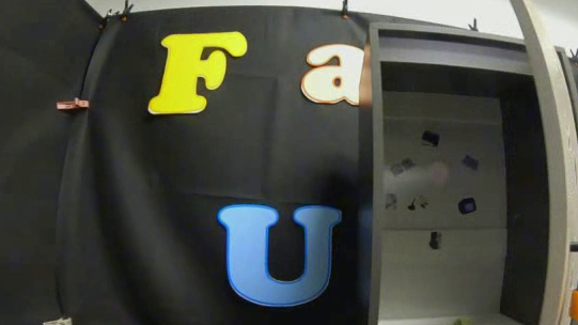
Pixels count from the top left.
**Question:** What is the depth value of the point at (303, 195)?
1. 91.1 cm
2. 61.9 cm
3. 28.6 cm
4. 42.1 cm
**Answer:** 1

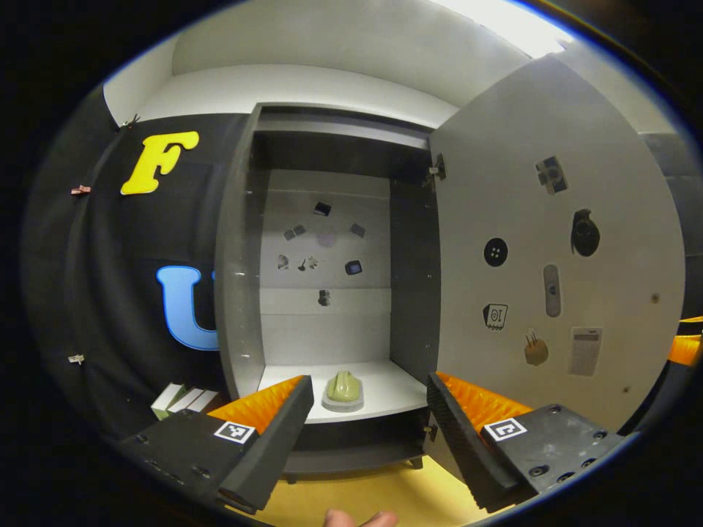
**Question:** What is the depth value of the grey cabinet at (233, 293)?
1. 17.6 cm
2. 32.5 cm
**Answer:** 2

